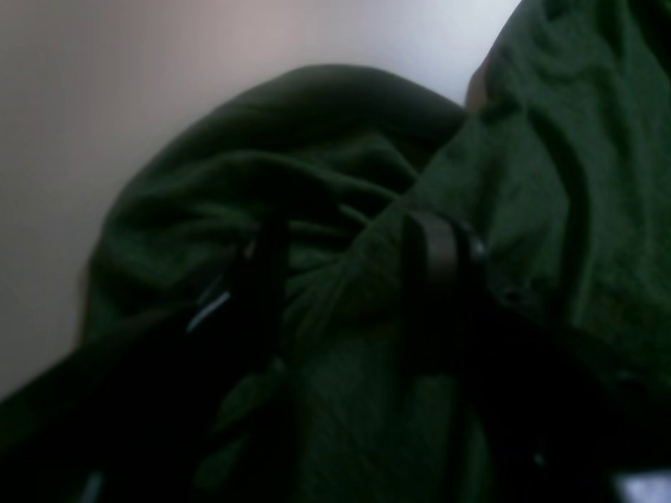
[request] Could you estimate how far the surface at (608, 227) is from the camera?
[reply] about 151 mm
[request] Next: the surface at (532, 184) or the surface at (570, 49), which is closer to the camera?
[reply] the surface at (532, 184)
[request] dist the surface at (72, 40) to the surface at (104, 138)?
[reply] about 44 mm
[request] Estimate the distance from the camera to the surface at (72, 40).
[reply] about 160 mm
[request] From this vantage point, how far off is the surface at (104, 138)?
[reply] about 157 mm
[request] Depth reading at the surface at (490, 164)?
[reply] about 142 mm
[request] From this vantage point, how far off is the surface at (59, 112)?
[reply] about 157 mm
